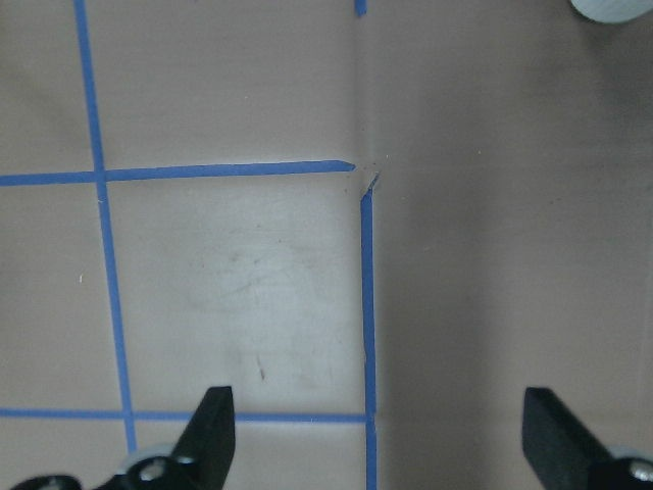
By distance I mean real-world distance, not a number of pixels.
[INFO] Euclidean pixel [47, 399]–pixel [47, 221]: 181 mm.
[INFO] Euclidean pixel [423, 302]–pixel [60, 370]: 360 mm.
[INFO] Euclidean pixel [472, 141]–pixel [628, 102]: 125 mm.
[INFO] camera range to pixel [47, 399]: 474 mm.
